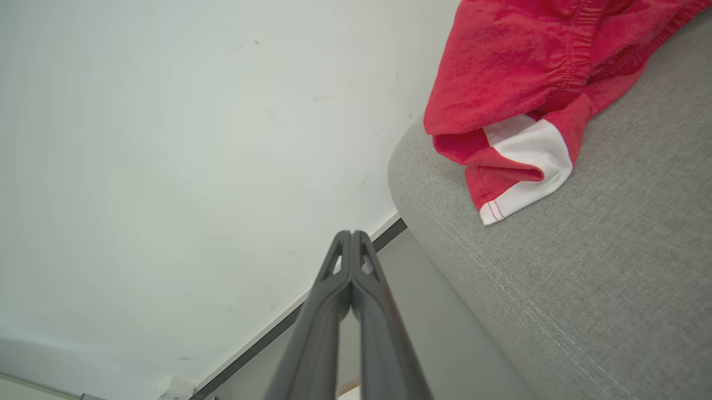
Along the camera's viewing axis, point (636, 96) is 6.8 inches out.
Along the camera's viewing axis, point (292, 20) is 20.7 inches out.
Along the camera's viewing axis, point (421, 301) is 25.2 inches out.
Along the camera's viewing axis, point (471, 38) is 7.6 inches out.
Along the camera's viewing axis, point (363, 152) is 27.0 inches out.
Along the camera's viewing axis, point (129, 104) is 21.3 inches out.
